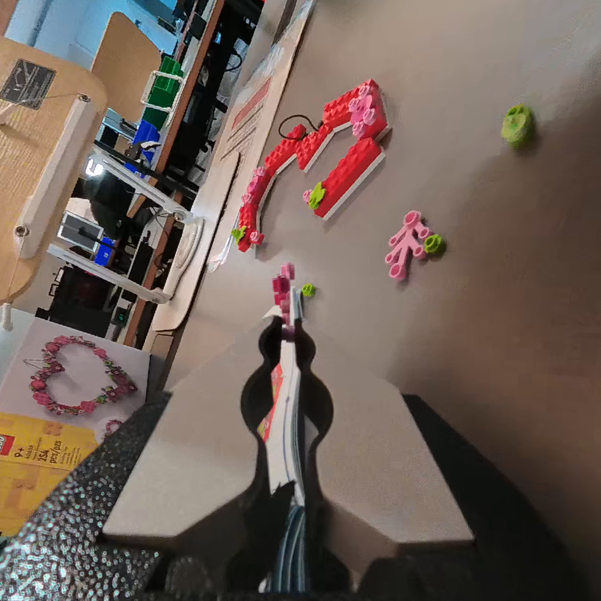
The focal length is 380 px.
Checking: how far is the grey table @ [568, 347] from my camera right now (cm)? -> 10.5 centimetres
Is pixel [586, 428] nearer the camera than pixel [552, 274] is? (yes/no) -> yes
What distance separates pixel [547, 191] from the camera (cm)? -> 13.2 centimetres
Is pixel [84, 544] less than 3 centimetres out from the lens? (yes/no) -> no
